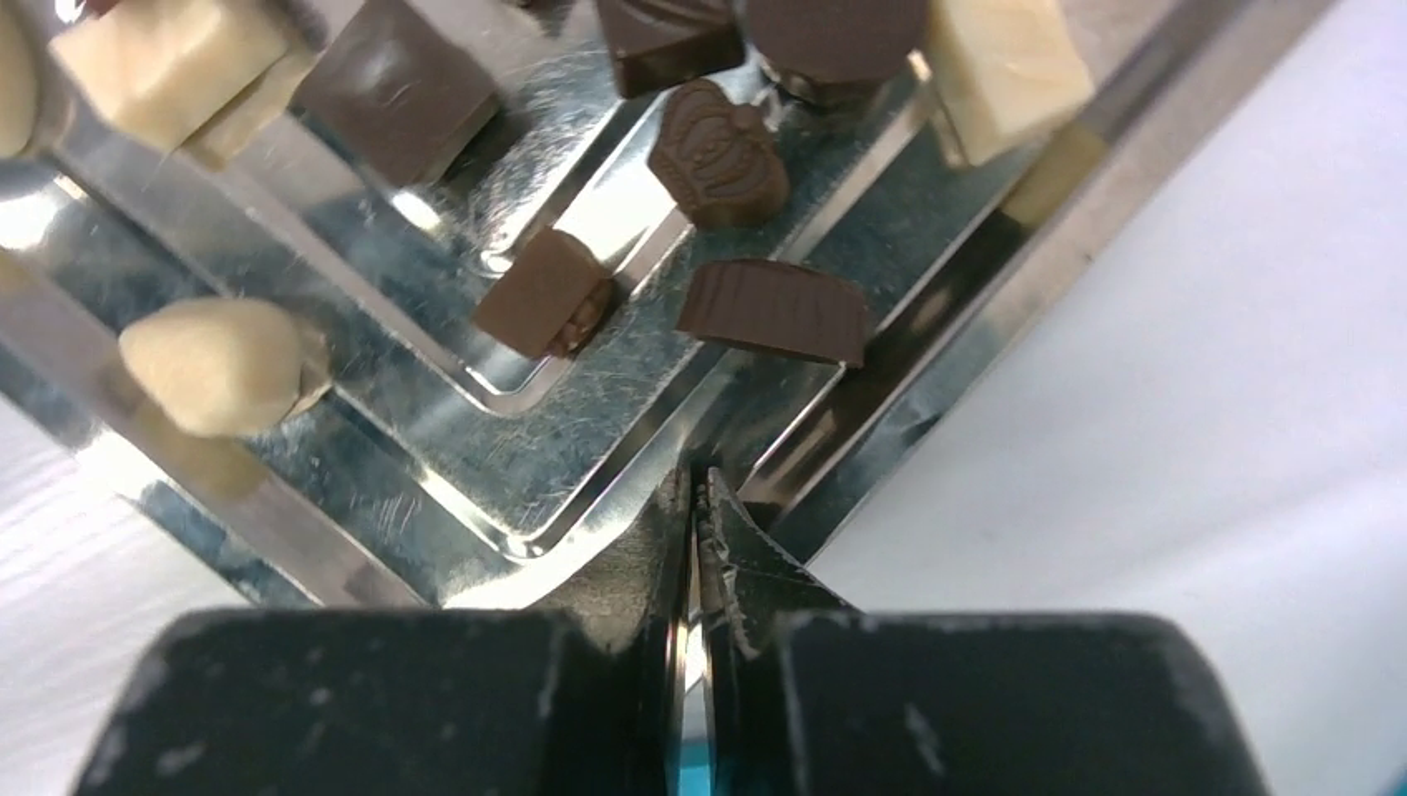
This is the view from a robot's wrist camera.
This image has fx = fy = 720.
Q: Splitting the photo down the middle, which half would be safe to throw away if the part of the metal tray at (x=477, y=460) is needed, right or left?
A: Right
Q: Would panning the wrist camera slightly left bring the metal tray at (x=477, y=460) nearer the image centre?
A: Yes
